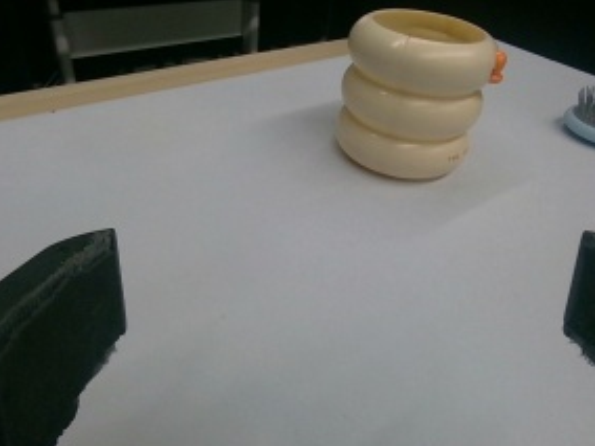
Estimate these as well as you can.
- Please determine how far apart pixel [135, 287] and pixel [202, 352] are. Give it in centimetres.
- 5.4 centimetres
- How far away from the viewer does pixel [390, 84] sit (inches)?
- 11.4 inches
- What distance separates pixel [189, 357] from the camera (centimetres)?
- 20.6 centimetres
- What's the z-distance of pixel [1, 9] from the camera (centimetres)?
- 114.6 centimetres
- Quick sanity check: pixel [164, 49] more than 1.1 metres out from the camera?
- Yep
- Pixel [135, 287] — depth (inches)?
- 9.2 inches
